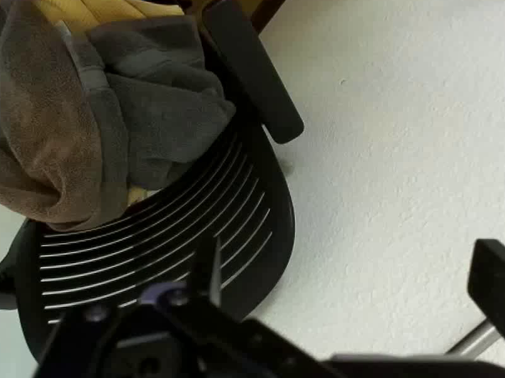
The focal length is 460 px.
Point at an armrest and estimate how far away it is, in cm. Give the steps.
Location: (238, 45)
Opposite edges: (237, 79), (270, 60)
Apparent size = √((270 − 237)² + (79 − 60)²) = 38 px
Actual size ≈ 5.2 cm
Distance from the camera = focal length × actual size / apparent size = 460 × 5.2 / 38 = 62.9 cm
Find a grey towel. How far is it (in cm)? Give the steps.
Location: (101, 111)
Opposite edges: (80, 229), (106, 24)
Apparent size = √((106 − 80)² + (229 − 24)²) = 207 px
Actual size ≈ 32.3 cm
Distance from the camera = focal length × actual size / apparent size = 460 × 32.3 / 207 = 71.8 cm
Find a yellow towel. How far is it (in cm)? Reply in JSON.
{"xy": [73, 0], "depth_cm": 69.6}
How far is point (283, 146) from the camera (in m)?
0.89
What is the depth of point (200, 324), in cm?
10.5
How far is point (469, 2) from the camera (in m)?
0.68
